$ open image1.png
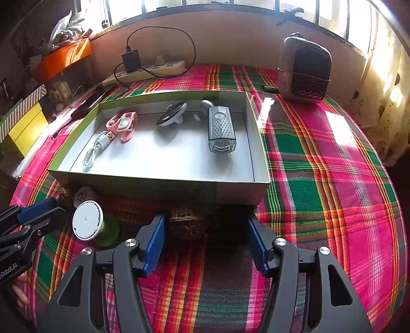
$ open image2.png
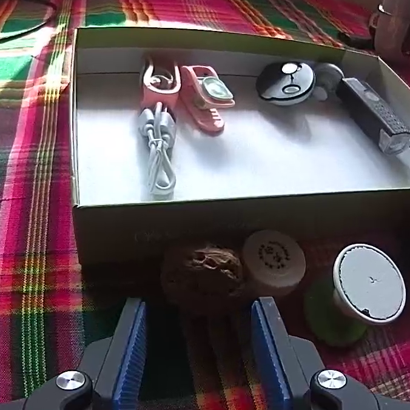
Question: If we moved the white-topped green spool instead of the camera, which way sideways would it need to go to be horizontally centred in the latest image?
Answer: Left.

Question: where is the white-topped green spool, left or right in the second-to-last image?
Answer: Left.

